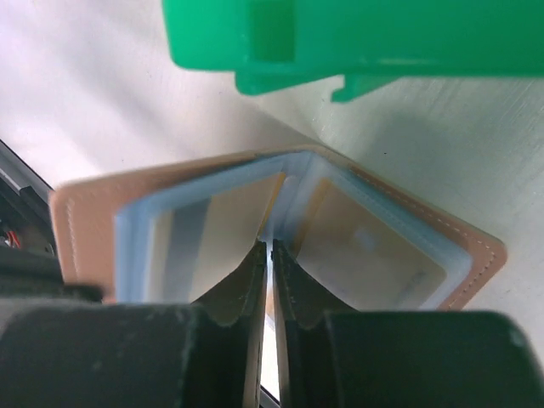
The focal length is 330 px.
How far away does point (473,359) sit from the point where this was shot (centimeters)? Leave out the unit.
3.0

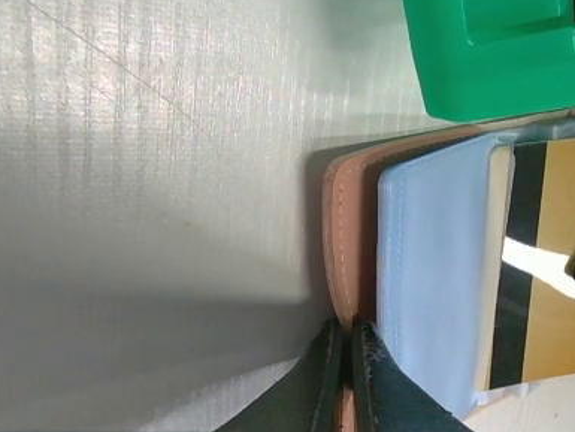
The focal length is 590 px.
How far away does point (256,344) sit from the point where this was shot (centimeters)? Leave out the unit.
13.8

